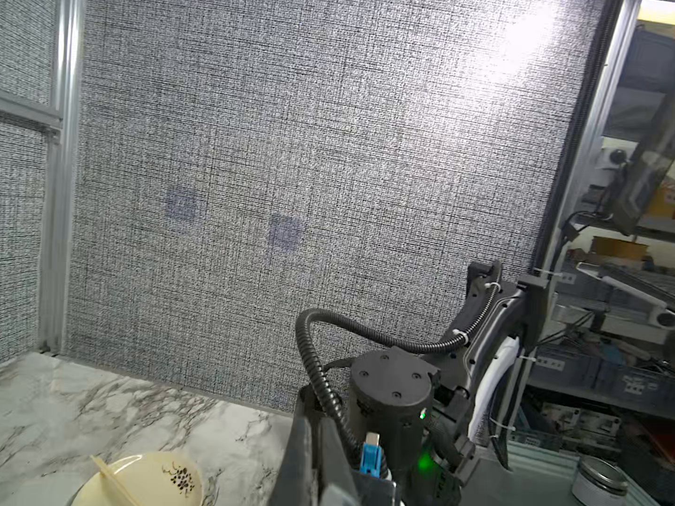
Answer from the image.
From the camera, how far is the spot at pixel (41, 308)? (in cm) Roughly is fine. 64
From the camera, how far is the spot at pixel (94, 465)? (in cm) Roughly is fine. 39
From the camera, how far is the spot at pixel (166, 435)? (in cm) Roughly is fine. 47
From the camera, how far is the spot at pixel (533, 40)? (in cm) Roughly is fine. 60
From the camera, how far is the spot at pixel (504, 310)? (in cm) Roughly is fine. 38
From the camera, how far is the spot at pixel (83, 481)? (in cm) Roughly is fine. 37
